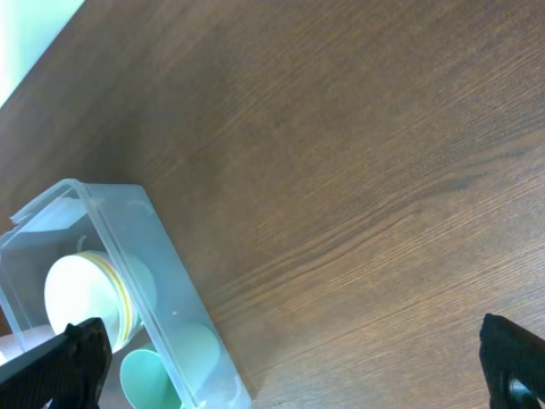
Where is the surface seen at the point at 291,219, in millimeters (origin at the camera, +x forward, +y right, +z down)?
(380, 20, 16)

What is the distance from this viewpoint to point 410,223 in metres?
0.332

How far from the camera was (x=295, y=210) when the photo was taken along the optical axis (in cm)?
37.6

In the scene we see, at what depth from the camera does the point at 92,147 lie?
0.482m

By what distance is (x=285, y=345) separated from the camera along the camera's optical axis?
0.398 m

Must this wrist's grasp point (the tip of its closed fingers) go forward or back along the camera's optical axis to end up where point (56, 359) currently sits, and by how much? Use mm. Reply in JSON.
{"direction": "back", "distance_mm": 18}

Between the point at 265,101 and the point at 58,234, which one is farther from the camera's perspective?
the point at 58,234

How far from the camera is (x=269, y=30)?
36.7cm

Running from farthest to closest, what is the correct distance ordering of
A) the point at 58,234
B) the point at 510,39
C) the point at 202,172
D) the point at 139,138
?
the point at 58,234 → the point at 139,138 → the point at 202,172 → the point at 510,39

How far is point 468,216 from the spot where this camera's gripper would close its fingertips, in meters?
0.274

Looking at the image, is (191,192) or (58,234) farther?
(58,234)

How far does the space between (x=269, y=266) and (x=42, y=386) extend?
326 mm

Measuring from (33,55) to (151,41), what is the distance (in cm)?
19.8

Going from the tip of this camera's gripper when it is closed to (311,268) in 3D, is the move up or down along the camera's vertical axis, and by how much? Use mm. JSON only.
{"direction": "down", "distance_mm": 31}

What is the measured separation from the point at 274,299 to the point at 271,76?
233mm

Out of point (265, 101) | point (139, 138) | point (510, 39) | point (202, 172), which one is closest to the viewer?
point (510, 39)

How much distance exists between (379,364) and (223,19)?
0.386 meters

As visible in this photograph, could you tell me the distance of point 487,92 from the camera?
296mm

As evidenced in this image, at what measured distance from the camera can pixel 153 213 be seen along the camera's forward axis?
44.4cm

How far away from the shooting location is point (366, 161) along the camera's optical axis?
1.123ft

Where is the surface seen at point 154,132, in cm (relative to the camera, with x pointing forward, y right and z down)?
(43.9, -13.8, -8.5)

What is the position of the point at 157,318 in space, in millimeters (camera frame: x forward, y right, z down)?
(357, -110, 110)

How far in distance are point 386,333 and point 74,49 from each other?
503 millimetres

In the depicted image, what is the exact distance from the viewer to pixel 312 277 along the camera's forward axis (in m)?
0.376

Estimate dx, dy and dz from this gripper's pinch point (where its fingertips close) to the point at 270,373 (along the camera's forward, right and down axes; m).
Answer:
(0.314, -0.005, 0.153)

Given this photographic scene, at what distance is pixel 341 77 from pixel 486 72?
122mm

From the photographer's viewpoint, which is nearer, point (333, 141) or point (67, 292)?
point (333, 141)
